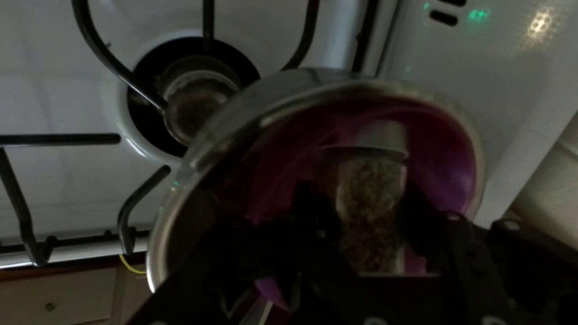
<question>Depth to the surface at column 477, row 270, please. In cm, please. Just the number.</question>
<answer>8.9</answer>
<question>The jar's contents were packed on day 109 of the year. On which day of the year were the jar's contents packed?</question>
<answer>Day 109</answer>
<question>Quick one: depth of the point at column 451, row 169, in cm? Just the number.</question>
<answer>17.1</answer>
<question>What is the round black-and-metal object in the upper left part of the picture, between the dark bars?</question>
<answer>A gas stove burner</answer>
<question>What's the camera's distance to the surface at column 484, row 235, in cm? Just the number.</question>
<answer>12.1</answer>
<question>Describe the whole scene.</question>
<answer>A white gas stovetop with dark metal grates and a burner fills the upper left, with a pale surface at the upper right. In the middle, a round metal container with something purple inside sits below the camera, and a clear jar of dried contents is held over it. The lower part of the view is dim and partly covered by the dark gripper.</answer>
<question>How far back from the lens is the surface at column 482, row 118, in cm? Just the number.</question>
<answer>20.7</answer>
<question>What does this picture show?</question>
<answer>A dark gripper holds a clear jar of dried flakes over a metal-rimmed container with a purple interior, beside a gas stove.</answer>
